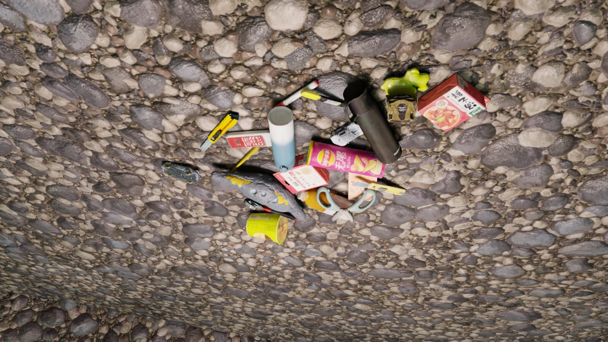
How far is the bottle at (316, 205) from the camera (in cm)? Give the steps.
Edges: (296, 195), (352, 217)
True size across the view: about 18.9 cm
Apparent size = sqrt((352 - 296)^2 + (217 - 195)^2) = 60 px
Focal length: about 440 px
Depth = focal length * true size / apparent size = 440 * 18.9 / 60 = 138.6 cm
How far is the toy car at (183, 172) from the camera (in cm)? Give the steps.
Edges: (161, 164), (199, 178)
True size across the view: about 12.6 cm
Apparent size = sqrt((199 - 161)^2 + (178 - 164)^2) = 40 px
Depth = focal length * true size / apparent size = 440 * 12.6 / 40 = 138.6 cm
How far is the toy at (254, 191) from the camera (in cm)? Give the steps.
Edges: (212, 172), (306, 216)
True size across the view: about 32.4 cm
Apparent size = sqrt((306 - 212)^2 + (216 - 172)^2) = 104 px
Depth = focal length * true size / apparent size = 440 * 32.4 / 104 = 137.1 cm
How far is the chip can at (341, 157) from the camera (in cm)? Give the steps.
Edges: (307, 152), (385, 167)
True size across the view: about 21.6 cm
Apparent size = sqrt((385 - 307)^2 + (167 - 152)^2) = 79 px
Depth = focal length * true size / apparent size = 440 * 21.6 / 79 = 120.3 cm
